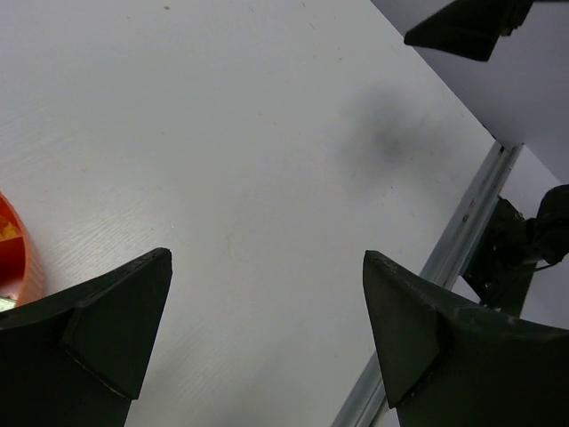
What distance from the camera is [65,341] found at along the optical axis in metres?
0.078

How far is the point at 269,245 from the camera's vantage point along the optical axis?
388 millimetres

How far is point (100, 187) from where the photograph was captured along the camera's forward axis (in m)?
0.334

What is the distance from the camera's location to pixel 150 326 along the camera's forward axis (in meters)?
0.128

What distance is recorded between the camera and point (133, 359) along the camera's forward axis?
0.113 m

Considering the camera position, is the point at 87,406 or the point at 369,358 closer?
the point at 87,406

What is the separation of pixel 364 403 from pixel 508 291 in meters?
0.309

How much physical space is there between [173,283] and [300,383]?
0.532 ft

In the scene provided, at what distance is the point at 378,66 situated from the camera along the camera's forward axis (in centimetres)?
59.1

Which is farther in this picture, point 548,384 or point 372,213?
point 372,213

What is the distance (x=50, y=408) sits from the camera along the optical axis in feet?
0.246

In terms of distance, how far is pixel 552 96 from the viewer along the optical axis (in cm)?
62.9

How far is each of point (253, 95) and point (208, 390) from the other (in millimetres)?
345

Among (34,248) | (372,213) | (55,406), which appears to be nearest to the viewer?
(55,406)

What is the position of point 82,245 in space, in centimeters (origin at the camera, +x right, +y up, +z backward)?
(-17.5, -2.6, -31.0)

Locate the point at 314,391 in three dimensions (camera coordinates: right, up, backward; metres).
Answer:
(0.037, -0.178, -0.353)
